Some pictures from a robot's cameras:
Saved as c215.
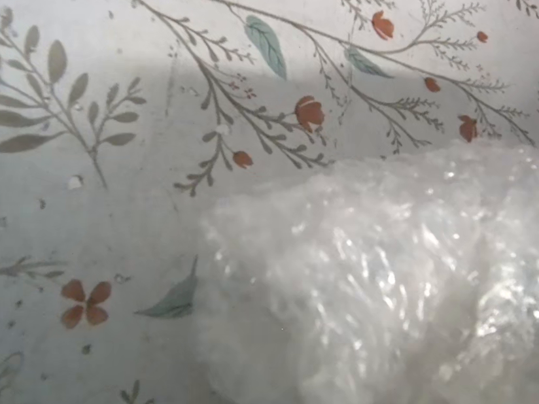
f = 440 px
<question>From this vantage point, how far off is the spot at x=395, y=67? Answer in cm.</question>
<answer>approx. 17.2 cm</answer>
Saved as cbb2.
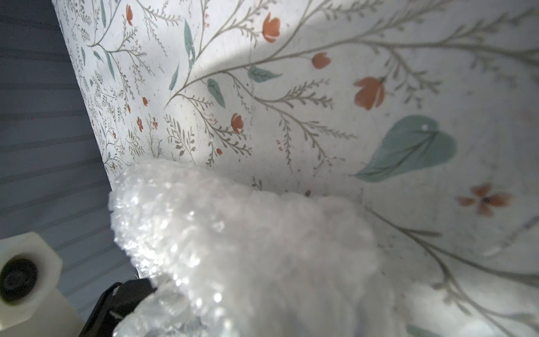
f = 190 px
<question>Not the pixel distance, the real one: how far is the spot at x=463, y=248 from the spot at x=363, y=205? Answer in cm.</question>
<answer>approx. 3.4 cm</answer>
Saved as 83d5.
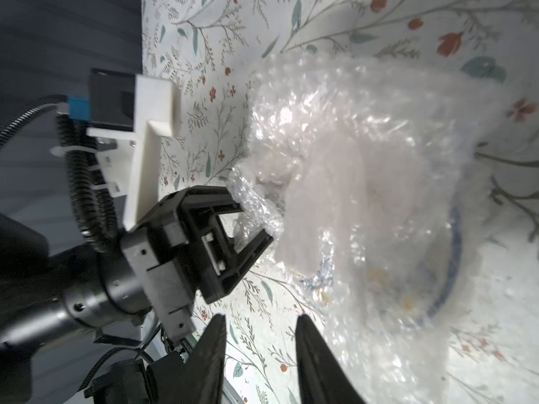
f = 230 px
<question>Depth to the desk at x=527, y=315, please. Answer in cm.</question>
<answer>approx. 12.0 cm</answer>
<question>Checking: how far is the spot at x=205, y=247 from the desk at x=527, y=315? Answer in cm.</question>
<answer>approx. 17.4 cm</answer>
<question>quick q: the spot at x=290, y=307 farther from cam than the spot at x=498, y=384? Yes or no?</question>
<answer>yes</answer>
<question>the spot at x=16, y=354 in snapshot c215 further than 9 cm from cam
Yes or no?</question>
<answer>yes</answer>
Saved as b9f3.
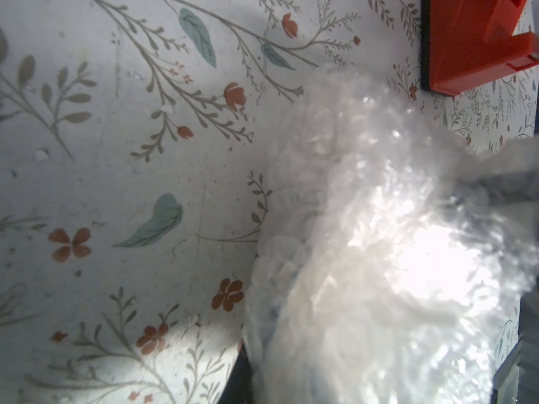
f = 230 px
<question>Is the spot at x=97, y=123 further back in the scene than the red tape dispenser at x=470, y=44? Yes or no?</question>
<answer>no</answer>
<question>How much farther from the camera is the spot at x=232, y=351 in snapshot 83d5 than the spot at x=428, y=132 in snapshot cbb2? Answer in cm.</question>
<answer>24.7 cm</answer>
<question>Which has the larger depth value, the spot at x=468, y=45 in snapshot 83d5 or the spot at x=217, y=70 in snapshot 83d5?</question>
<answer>the spot at x=217, y=70 in snapshot 83d5</answer>
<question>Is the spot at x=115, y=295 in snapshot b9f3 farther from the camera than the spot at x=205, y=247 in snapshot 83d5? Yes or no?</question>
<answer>no</answer>
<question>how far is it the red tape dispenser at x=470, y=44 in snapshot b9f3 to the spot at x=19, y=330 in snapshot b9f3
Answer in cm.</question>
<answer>approx. 30.3 cm</answer>
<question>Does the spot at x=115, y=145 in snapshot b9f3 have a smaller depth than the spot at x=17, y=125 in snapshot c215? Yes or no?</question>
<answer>yes</answer>
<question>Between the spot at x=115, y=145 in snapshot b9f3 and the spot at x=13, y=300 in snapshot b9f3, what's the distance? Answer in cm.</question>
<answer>approx. 5.8 cm</answer>
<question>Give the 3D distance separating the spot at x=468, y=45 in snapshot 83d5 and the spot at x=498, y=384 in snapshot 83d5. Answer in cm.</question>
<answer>approx. 17.6 cm</answer>
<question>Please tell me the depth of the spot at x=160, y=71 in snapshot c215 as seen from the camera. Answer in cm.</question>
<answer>approx. 13.8 cm</answer>
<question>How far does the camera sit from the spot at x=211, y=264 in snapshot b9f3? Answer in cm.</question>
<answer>approx. 11.2 cm</answer>
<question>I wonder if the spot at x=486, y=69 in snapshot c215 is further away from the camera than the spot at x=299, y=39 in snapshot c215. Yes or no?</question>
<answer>yes</answer>
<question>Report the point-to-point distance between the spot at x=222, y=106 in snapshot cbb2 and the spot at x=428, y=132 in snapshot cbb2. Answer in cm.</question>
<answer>approx. 11.1 cm</answer>
